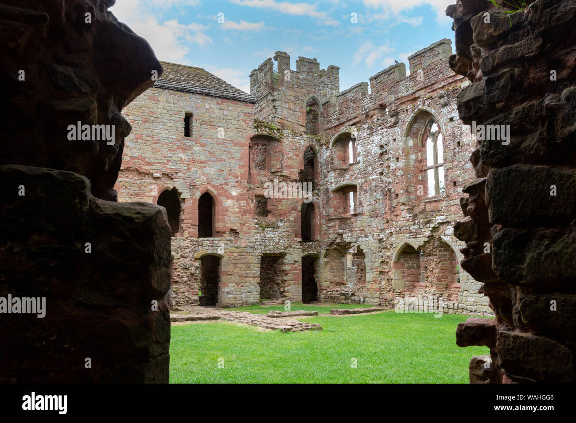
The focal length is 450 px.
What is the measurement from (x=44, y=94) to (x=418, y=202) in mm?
16543

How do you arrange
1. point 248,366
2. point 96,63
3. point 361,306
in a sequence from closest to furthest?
point 96,63, point 248,366, point 361,306

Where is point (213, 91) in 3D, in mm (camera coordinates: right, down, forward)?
(-3371, -5432, 20391)

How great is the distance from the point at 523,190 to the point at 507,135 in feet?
1.24

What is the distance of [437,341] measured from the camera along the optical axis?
9.40 metres

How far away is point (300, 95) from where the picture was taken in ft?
78.0

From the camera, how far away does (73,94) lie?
2611mm

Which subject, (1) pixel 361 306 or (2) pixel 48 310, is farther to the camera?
(1) pixel 361 306

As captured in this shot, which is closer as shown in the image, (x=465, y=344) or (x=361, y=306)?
(x=465, y=344)

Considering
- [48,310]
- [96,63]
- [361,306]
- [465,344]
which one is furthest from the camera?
[361,306]

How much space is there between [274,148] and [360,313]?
987 cm

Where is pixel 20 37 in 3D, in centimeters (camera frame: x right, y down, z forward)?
(-137, -89, 231)

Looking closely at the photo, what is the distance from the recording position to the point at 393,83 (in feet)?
62.0

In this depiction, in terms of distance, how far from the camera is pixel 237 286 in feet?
65.6

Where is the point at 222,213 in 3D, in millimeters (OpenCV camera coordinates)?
(-2904, 69, 20062)

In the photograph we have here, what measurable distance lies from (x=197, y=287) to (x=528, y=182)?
17557 millimetres

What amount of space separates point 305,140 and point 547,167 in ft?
67.7

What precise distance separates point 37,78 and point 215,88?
62.4 feet

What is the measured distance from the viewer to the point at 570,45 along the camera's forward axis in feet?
8.42

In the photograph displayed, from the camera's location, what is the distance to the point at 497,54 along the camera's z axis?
286 cm

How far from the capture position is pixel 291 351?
832 centimetres

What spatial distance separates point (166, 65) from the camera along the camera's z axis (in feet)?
68.7
